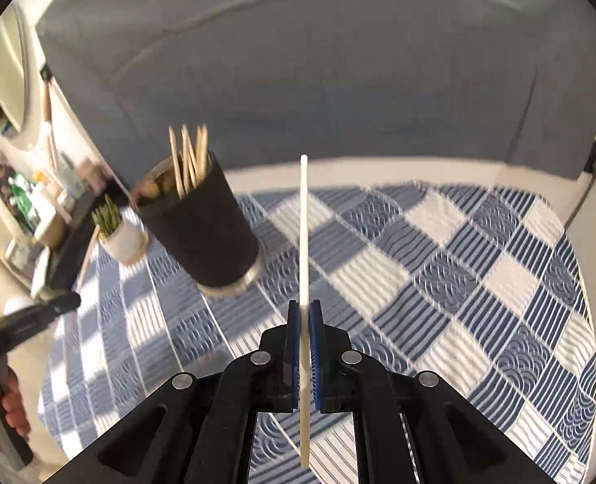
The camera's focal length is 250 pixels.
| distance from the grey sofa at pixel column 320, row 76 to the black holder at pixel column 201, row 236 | 28 cm |
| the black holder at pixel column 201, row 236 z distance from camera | 25 cm |
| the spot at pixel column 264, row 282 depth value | 33 cm |
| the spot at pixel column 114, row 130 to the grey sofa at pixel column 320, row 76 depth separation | 11 cm |
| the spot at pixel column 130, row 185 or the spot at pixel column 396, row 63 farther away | The spot at pixel column 130, row 185 |
